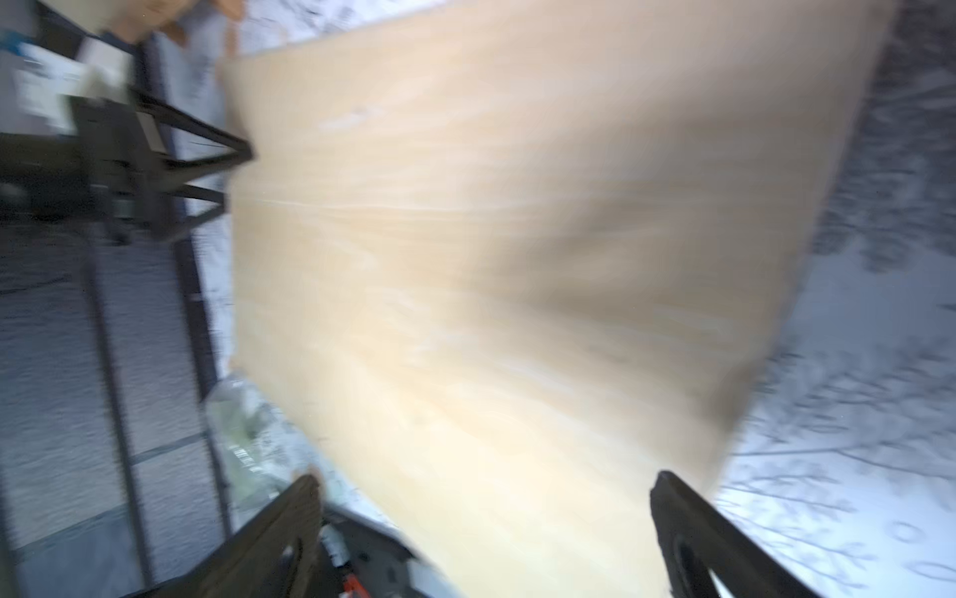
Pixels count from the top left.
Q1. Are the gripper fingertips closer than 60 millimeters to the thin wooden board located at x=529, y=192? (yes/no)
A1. no

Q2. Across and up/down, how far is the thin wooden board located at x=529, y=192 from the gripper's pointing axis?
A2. right 20 millimeters; up 61 millimeters

